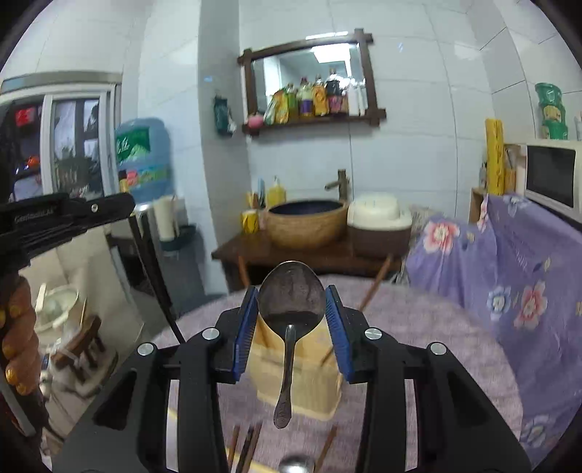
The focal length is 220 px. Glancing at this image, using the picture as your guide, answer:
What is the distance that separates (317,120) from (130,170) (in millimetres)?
905

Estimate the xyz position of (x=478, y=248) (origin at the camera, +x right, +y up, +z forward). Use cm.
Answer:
(67.6, -4.8, 60.2)

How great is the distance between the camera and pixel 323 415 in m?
0.256

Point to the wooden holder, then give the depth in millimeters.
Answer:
(309, 378), 219 millimeters

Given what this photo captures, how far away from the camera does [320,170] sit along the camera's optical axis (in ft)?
3.814

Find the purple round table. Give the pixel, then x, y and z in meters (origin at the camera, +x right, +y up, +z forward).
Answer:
(418, 334), at (0.266, -0.210, 0.382)

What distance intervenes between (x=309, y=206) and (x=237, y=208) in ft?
1.260

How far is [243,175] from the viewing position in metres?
1.226

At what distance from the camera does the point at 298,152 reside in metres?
1.164

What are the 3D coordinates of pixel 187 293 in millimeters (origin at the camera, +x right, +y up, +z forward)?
(-535, -297, 1032)

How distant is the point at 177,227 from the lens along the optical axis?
85.3 cm

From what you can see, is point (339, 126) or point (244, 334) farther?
point (339, 126)

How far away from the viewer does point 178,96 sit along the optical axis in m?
0.824

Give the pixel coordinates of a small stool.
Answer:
[83,341]

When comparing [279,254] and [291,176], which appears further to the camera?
[291,176]

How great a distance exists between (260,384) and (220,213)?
88.3 centimetres

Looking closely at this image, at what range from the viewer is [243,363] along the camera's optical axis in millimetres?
74

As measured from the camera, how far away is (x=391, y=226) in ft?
2.186

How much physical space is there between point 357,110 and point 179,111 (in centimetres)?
85.1

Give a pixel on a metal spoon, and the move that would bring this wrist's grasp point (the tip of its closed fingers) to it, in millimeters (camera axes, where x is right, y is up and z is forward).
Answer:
[291, 298], offset (-1, 2, -11)

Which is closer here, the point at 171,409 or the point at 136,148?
the point at 171,409
